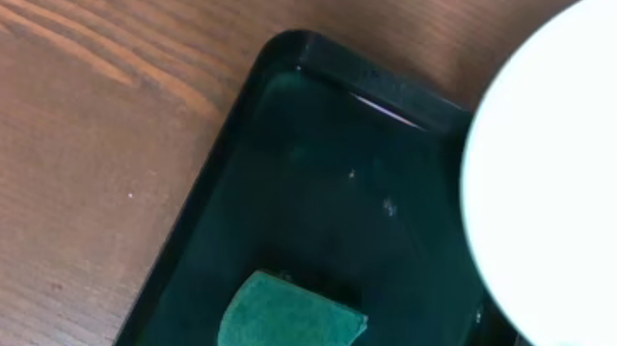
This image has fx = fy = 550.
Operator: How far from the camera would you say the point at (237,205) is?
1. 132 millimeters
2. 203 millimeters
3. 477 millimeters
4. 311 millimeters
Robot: 4.
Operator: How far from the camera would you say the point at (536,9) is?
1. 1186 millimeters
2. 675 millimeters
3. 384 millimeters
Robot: 3.
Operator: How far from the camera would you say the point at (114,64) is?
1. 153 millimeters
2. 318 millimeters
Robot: 2.
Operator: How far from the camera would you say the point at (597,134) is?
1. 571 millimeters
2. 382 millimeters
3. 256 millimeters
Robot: 3.
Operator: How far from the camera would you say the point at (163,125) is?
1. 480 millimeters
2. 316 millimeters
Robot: 2.
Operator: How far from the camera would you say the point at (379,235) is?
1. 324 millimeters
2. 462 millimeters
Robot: 1.
